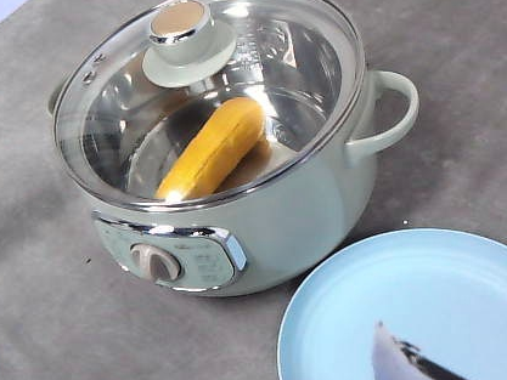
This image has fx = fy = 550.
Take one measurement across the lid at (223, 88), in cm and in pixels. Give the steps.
Physical size ≈ 23.7 cm
Endpoints: (65, 162), (354, 29)
Size in pixels = sqrt((354 - 65)^2 + (162 - 29)^2) = 318 px
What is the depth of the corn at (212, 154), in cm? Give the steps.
Physical size ≈ 4.0 cm
Endpoints: (193, 139), (232, 169)
Size in pixels = sqrt((232 - 193)^2 + (169 - 139)^2) = 49 px
Distance = focal length * physical size / size in pixels = 550 * 4.0 / 49 = 44.9 cm
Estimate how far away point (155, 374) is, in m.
0.45
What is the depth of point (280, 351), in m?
0.40
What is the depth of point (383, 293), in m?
0.43
